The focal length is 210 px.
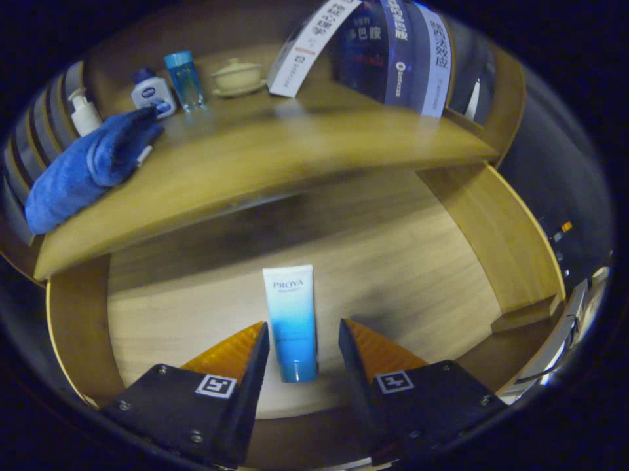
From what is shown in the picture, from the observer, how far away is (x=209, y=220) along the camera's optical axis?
240mm

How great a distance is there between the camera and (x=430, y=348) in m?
0.158

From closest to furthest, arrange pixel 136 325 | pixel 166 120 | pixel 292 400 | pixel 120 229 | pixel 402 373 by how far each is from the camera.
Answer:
pixel 402 373, pixel 120 229, pixel 292 400, pixel 136 325, pixel 166 120

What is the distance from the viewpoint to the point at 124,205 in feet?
0.369

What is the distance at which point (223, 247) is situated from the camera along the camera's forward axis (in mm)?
221

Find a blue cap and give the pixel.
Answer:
(143,76)

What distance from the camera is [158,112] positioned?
21.4 centimetres

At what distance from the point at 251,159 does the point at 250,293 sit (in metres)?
0.140

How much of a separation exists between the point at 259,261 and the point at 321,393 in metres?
0.161

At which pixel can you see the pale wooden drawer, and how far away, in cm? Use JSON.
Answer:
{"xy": [403, 261], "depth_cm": 20.9}

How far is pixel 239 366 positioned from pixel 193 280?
0.506ft

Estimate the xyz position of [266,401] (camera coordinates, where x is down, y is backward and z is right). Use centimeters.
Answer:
(17.4, -13.3, -4.1)

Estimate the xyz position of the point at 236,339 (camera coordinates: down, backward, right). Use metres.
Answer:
(0.072, -0.109, -0.047)

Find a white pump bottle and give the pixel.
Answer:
(84, 114)

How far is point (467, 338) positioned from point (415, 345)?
0.069 meters

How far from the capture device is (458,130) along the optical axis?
174mm

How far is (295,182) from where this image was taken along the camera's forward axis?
11.8cm

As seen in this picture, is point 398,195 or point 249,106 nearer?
point 249,106

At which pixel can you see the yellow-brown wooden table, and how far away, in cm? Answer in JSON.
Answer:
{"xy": [285, 157], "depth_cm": 13.0}

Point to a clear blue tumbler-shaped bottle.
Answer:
(185,80)

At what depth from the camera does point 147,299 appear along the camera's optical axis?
0.187m

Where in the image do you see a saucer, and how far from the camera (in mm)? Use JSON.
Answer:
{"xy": [240, 91], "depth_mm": 223}
